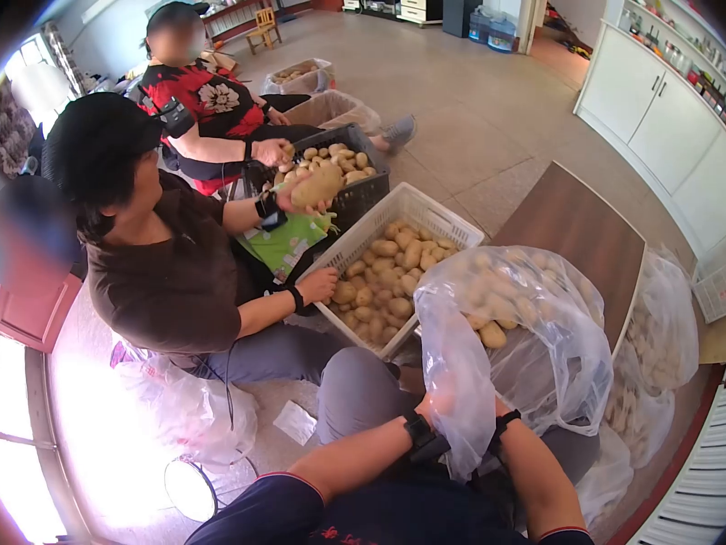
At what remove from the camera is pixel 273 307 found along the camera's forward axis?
0.582m

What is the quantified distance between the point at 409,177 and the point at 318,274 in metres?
0.757

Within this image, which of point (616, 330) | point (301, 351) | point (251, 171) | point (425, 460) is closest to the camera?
point (425, 460)

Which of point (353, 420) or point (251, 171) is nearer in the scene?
point (353, 420)

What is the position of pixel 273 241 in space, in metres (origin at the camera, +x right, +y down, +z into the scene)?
(-0.242, -0.085, 0.730)

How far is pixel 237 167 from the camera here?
119.7 centimetres

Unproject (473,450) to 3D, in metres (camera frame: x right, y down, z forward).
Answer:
(0.173, 0.280, 0.350)

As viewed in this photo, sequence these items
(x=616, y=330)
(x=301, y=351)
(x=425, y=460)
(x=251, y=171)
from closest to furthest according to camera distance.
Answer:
1. (x=425, y=460)
2. (x=301, y=351)
3. (x=616, y=330)
4. (x=251, y=171)

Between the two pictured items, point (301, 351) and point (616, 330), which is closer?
point (301, 351)

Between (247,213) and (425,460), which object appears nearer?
(425,460)

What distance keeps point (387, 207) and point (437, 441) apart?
700mm

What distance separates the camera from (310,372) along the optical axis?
1.755 ft

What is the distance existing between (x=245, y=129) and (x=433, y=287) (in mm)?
898

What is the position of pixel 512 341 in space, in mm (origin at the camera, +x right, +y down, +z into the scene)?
(378, 173, 620)

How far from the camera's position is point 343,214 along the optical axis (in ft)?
3.183

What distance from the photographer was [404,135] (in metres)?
1.158

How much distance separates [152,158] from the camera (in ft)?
1.062

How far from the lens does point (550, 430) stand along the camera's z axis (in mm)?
450

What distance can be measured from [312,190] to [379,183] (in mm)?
373

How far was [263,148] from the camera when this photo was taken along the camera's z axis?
0.846 m

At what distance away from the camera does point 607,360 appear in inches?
17.02

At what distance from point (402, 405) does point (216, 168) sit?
38.54 inches

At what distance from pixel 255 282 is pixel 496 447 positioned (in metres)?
0.741
